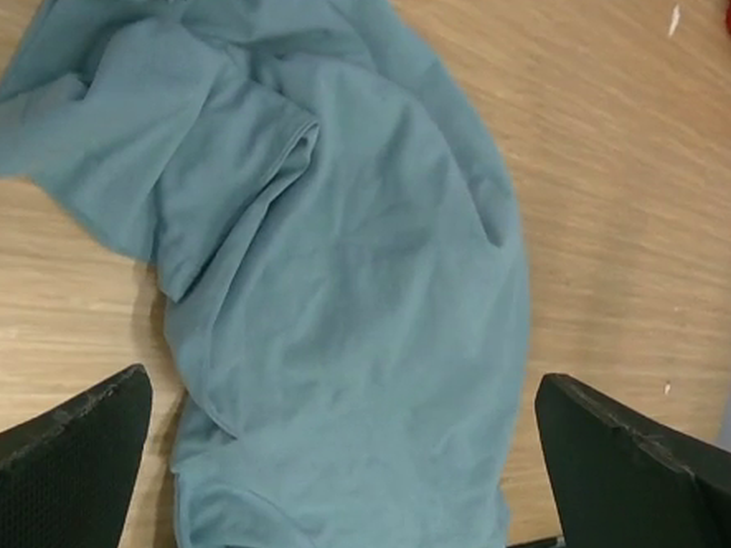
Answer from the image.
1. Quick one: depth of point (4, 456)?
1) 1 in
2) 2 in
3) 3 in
3
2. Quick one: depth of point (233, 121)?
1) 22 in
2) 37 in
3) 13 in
3
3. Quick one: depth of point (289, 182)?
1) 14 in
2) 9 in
1
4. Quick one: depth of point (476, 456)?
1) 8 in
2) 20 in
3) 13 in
2
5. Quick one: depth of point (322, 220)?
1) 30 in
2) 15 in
2
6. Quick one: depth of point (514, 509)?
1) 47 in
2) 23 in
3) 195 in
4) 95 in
2
